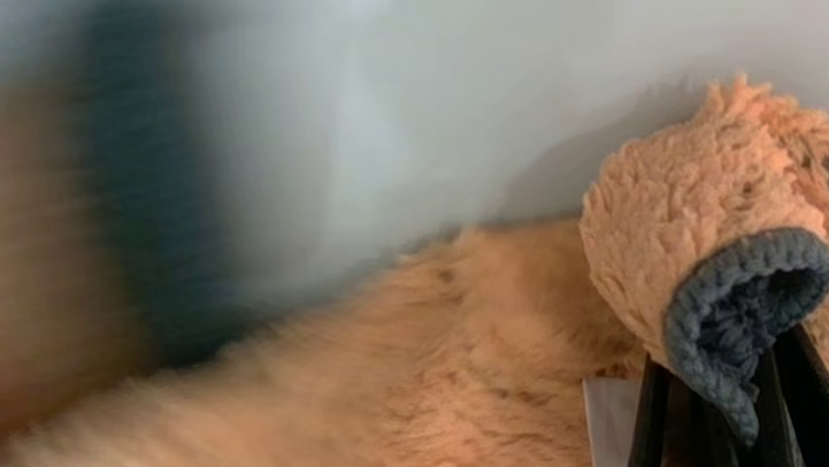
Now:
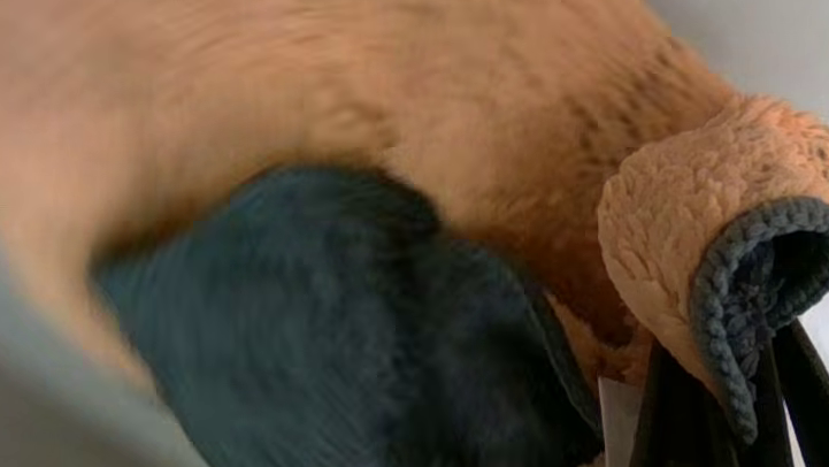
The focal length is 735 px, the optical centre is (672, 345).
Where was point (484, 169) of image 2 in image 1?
moved
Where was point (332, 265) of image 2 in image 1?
moved
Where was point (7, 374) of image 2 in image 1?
out of view
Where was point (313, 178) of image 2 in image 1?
moved
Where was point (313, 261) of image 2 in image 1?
moved
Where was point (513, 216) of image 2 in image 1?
moved
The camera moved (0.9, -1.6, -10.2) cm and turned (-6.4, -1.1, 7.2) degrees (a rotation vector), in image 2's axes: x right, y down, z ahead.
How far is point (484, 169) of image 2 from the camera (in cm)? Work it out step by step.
In image 1: it moved, so can't triangulate
Depth ≈ 13.2 cm
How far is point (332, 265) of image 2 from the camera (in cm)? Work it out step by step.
In image 1: it moved, so can't triangulate
Depth ≈ 12.0 cm
